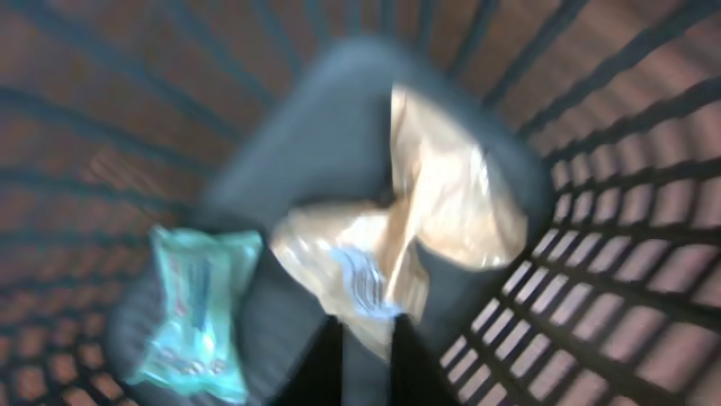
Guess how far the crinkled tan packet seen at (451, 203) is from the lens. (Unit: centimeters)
26.0 centimeters.
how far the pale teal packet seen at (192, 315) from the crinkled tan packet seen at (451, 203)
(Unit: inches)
8.3 inches.
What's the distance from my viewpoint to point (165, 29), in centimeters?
17.8 centimeters.
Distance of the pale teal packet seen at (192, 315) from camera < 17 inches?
Yes.
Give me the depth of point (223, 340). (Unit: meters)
0.278 meters.
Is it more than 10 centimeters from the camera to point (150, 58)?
Yes.
